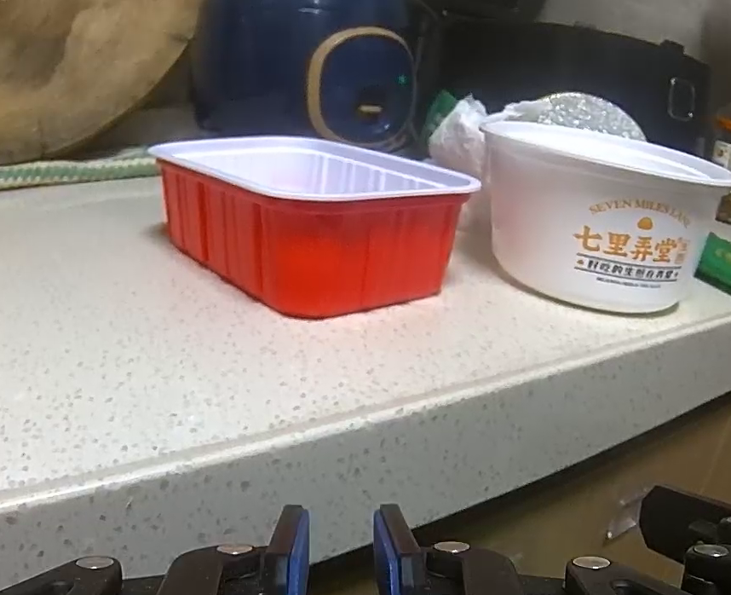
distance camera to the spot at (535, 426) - 223 millimetres
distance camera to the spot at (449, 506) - 213 millimetres
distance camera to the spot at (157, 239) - 348 millimetres
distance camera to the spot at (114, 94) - 547 millimetres
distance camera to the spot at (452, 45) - 630 millimetres
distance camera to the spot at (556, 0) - 844 millimetres
